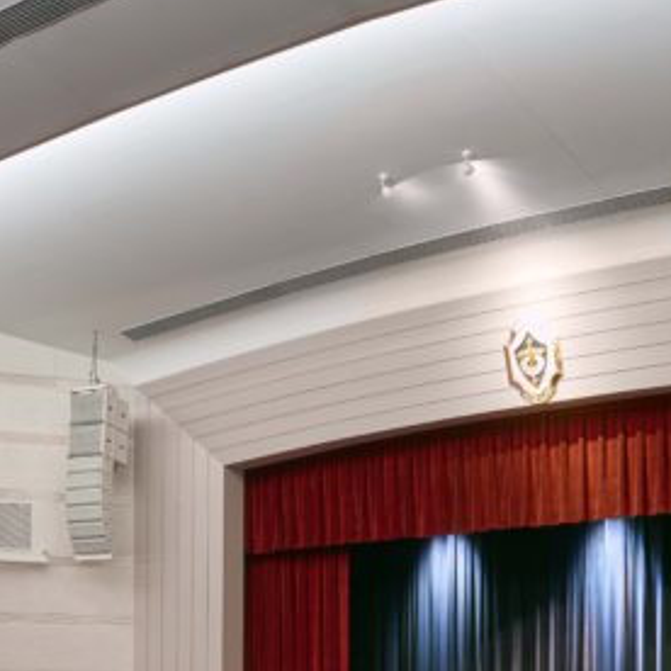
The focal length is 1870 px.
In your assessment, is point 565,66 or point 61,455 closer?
point 565,66

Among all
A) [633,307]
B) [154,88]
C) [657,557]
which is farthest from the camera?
[657,557]

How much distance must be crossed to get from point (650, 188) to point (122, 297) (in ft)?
19.4

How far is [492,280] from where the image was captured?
17.2 metres

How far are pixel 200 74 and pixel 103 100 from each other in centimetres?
87

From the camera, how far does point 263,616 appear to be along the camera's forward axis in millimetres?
20613

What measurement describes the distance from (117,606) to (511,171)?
7.39m

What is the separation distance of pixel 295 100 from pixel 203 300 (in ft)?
15.0

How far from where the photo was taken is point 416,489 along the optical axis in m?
18.6

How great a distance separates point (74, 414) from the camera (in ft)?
65.9

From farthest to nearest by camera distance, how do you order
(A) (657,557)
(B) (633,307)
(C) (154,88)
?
1. (A) (657,557)
2. (B) (633,307)
3. (C) (154,88)

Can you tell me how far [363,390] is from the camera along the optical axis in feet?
59.5

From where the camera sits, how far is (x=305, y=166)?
622 inches

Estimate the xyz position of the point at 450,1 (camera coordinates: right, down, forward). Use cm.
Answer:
(81, -235, 1332)

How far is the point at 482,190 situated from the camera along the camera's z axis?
52.4 feet

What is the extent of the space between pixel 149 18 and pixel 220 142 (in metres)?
3.32

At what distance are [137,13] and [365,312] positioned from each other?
21.5ft

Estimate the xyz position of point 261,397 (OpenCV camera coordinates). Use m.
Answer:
(-0.76, 0.64, 19.13)

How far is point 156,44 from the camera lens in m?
12.6

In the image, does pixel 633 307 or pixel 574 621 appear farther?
pixel 574 621

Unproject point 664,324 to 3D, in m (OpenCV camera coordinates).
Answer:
(2.76, -0.09, 15.83)

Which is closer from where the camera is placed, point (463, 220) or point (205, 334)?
point (463, 220)

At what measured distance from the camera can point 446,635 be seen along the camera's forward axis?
20502 millimetres
